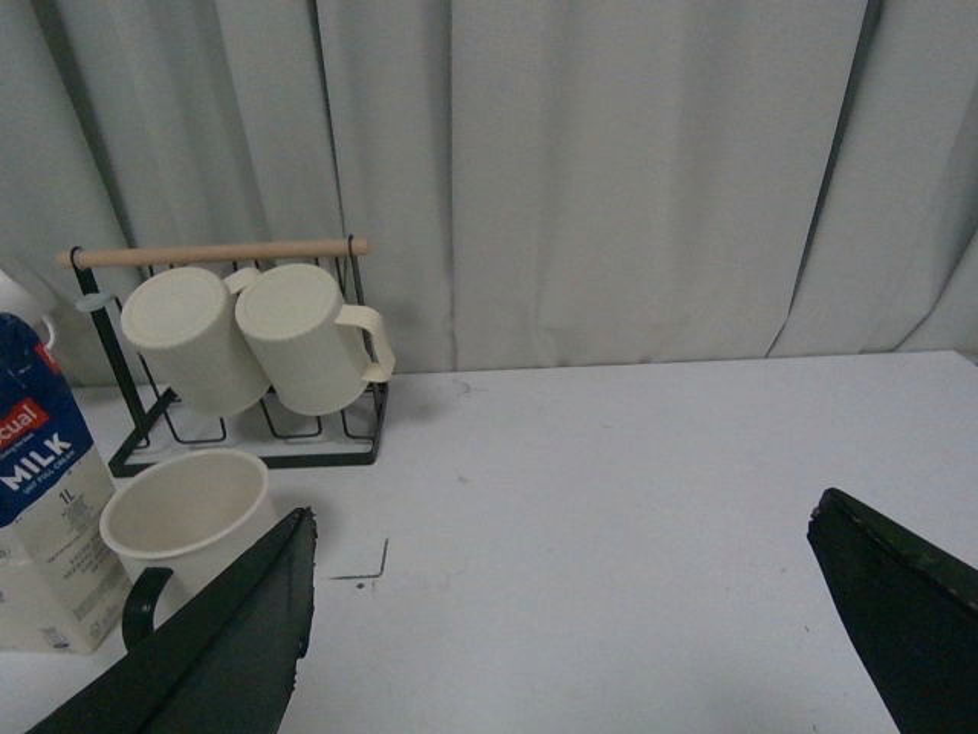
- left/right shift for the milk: left: 0.255 m
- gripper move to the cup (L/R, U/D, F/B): left: 0.214 m, down: 0.229 m and forward: 0.232 m
